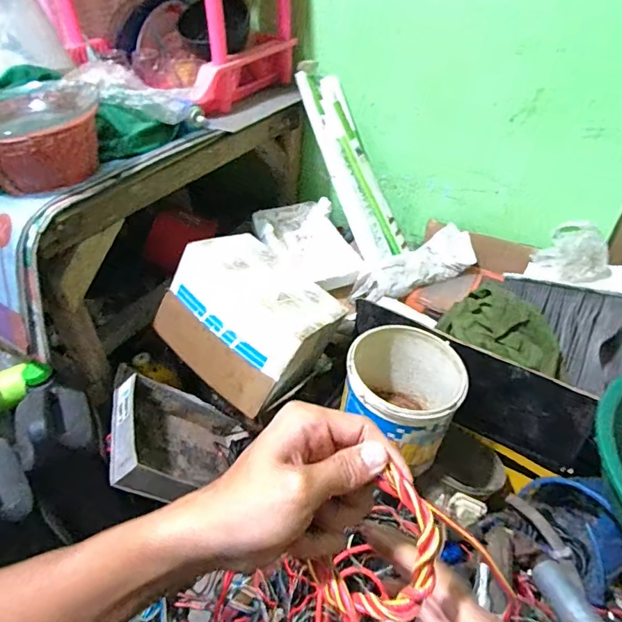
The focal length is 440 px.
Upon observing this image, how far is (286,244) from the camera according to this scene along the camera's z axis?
102.3cm

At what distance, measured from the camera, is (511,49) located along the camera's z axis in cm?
82.5

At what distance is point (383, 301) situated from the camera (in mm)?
968

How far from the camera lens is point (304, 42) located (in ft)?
3.106

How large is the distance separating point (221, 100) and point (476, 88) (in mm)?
507

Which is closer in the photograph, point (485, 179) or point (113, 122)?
point (113, 122)

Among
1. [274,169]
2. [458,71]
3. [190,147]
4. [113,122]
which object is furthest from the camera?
[274,169]

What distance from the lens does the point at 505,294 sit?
79.1cm

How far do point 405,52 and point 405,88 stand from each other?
6.8 cm

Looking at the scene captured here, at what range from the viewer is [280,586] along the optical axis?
2.364ft

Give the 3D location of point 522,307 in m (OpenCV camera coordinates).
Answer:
(0.365, -0.009, 0.795)

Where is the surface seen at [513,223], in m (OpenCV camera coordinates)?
(0.434, -0.193, 0.979)

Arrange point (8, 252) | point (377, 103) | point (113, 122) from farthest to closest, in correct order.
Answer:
point (377, 103) → point (113, 122) → point (8, 252)

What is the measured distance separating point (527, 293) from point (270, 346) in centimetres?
47.4

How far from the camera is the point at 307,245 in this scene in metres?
1.032

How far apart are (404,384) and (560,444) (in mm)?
274

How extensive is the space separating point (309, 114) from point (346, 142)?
10.2cm

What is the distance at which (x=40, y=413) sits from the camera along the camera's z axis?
663 mm

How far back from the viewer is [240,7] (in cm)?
81.7

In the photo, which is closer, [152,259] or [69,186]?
[69,186]

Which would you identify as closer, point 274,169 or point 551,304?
point 551,304

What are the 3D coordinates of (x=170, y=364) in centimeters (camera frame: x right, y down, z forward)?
(-30.5, 11.3, 94.4)

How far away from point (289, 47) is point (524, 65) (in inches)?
18.31
